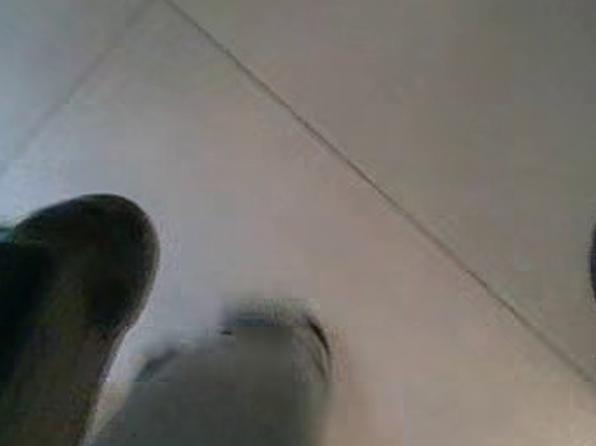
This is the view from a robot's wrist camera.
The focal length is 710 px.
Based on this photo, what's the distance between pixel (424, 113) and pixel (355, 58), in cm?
7.6 centimetres
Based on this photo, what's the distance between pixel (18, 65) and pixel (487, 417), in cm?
50.8 centimetres
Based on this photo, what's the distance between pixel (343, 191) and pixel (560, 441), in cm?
28.4 centimetres
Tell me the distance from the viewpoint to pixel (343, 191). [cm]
60.4 centimetres
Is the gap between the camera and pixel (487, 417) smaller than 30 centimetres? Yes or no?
No
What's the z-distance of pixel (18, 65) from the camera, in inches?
23.9 inches
